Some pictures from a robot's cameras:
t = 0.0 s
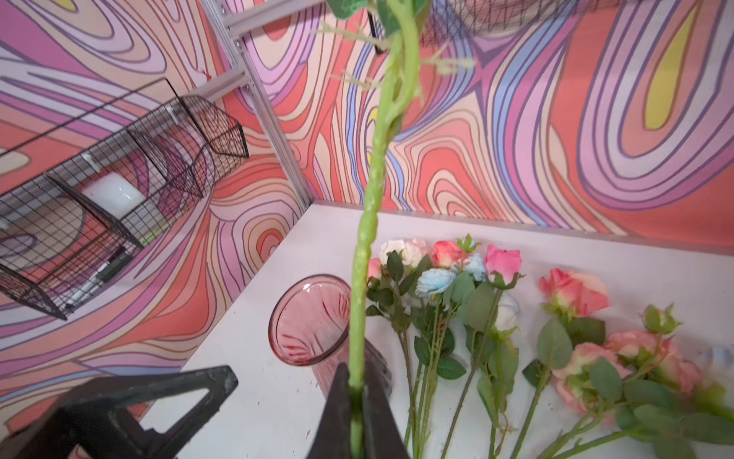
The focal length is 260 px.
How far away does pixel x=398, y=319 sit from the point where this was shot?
43.1 centimeters

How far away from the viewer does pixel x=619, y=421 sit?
28.2 centimeters

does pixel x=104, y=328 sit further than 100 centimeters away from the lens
nope

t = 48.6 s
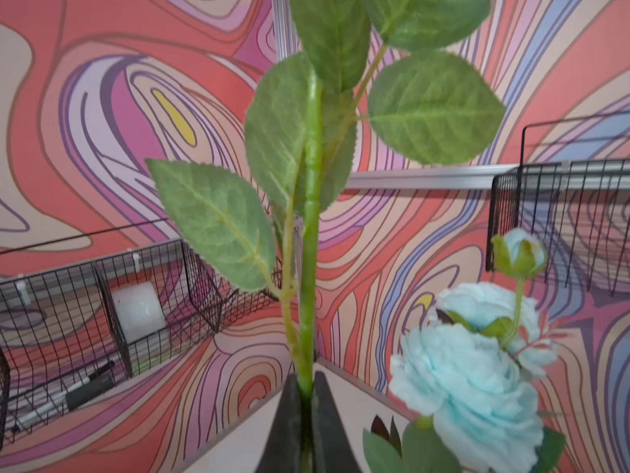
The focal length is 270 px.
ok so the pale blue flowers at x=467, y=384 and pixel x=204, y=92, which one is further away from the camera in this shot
pixel x=204, y=92

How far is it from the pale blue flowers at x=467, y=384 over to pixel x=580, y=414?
43.6 centimeters

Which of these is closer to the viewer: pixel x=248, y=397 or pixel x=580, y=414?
pixel x=580, y=414

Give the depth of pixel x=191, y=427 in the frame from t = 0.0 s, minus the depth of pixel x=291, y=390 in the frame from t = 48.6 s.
6.8 centimeters

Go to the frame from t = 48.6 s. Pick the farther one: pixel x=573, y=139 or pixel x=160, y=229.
pixel x=160, y=229

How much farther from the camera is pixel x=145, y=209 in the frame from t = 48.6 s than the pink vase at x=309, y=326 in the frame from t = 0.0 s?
11.8 centimeters

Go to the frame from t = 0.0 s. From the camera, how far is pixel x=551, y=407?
33.1 centimeters

